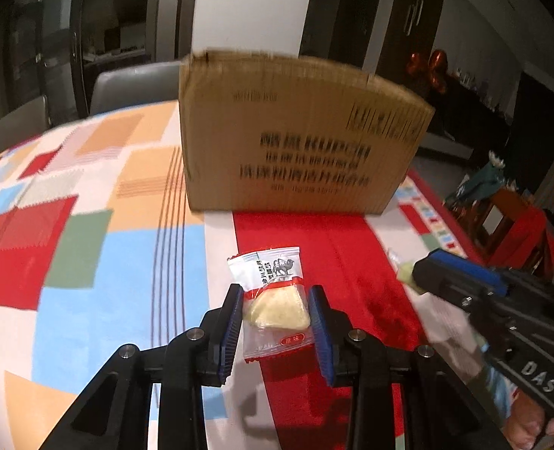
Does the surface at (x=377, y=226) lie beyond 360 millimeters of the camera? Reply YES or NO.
NO.

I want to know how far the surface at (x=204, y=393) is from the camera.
12.4 centimeters.

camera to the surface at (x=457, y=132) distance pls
232.0 centimeters, roughly.

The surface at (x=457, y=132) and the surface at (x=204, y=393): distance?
Around 363.8 centimeters, point to point.

